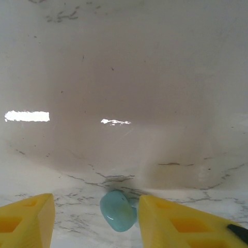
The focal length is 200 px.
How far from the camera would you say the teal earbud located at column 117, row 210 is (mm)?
99 millimetres
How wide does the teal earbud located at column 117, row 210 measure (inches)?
0.8 inches
